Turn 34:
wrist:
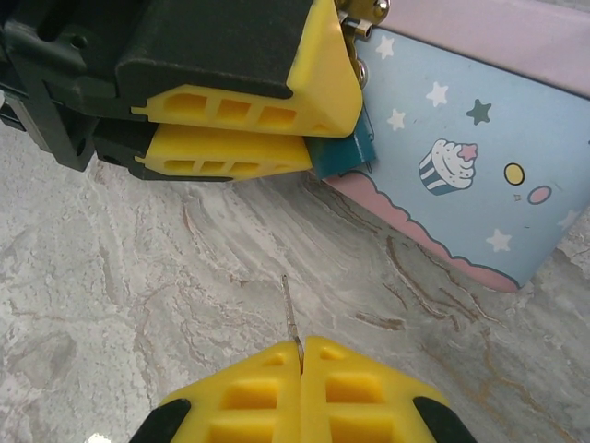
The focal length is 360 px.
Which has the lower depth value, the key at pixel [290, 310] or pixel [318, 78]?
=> Pixel [318, 78] is in front.
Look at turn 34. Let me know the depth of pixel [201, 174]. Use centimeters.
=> Approximately 13.2 centimeters.
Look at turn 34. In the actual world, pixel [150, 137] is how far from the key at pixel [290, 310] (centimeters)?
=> Looks like 11.6 centimeters.
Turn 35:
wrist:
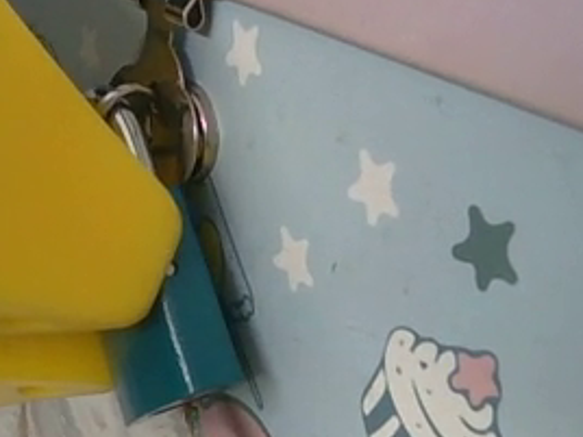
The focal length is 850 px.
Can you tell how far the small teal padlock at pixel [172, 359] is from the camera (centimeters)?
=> Depth: 9.6 centimeters.
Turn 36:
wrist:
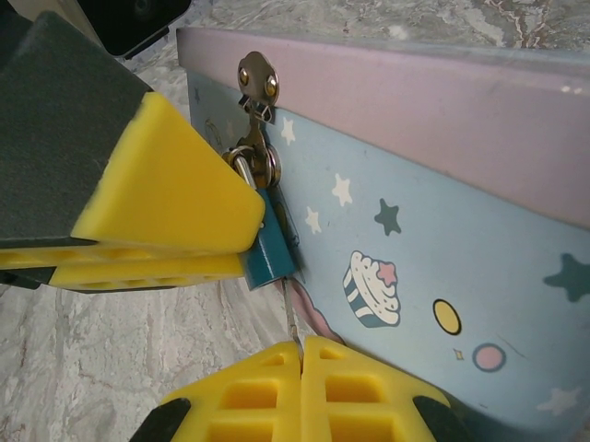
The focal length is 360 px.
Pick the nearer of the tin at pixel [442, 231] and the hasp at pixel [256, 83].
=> The tin is in front.
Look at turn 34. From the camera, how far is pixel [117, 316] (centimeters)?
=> That's 20.3 centimeters.
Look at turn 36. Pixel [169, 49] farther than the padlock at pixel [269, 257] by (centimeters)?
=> Approximately 47.9 centimeters.
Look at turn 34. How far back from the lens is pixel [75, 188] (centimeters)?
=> Roughly 26.8 centimeters.
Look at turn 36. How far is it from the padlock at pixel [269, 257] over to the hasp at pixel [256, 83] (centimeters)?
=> Roughly 4.5 centimeters in a straight line.
